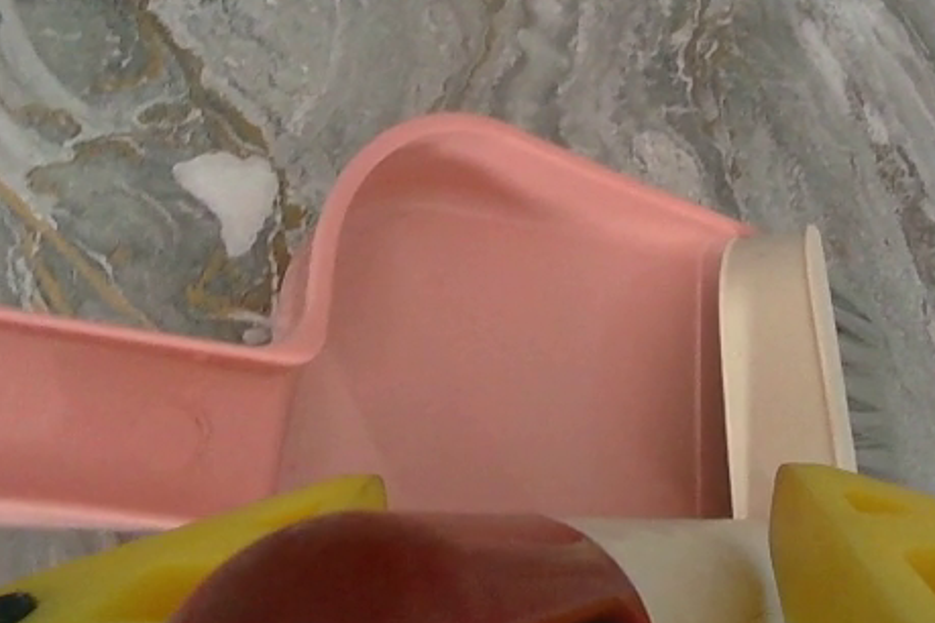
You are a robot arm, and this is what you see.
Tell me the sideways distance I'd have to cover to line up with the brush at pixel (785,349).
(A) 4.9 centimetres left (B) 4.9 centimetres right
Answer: B
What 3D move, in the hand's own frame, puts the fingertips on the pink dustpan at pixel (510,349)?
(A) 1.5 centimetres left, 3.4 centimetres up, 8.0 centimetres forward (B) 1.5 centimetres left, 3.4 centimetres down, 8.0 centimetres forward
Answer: B
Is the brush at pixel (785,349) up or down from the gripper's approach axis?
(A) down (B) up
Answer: A
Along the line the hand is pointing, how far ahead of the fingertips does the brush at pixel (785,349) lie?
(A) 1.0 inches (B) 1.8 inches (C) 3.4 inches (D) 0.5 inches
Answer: C
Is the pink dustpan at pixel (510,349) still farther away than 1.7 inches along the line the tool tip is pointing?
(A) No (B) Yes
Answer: B
